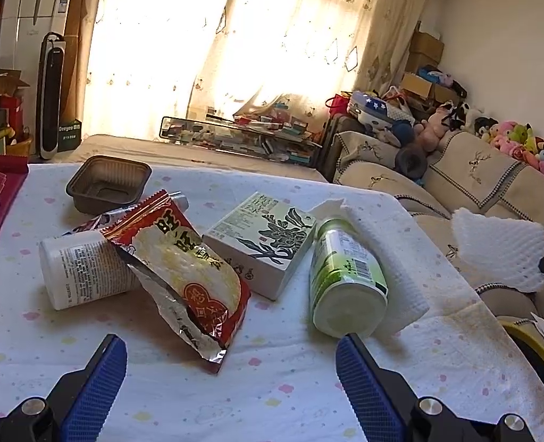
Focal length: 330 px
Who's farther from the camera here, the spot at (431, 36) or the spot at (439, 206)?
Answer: the spot at (431, 36)
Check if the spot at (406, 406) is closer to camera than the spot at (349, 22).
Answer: yes
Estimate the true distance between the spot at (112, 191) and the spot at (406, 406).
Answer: around 0.30 meters
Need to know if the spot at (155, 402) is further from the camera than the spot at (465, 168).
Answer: no
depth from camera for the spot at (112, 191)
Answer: around 0.29 meters
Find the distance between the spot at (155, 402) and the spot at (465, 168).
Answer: around 2.27 meters
